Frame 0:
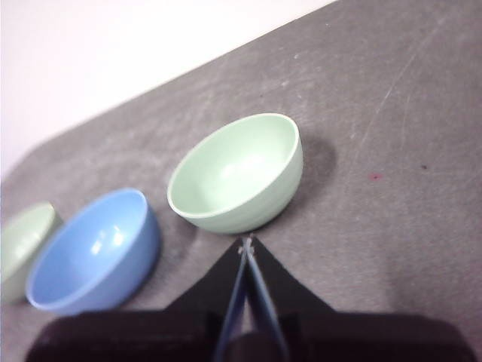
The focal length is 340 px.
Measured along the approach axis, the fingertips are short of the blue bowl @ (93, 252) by 21.7 cm.
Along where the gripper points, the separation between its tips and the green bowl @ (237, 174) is 23.9 cm.
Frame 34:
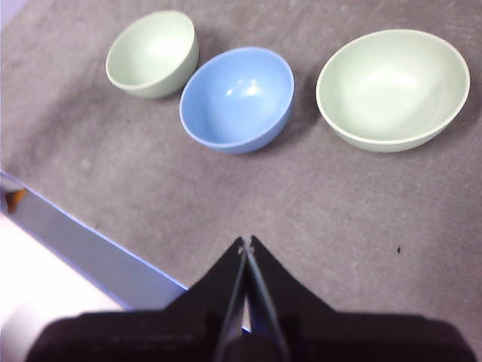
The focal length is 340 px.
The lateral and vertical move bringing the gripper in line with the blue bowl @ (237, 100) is 1.1 cm to the left and 0.9 cm up.
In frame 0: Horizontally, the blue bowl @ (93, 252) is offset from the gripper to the left.
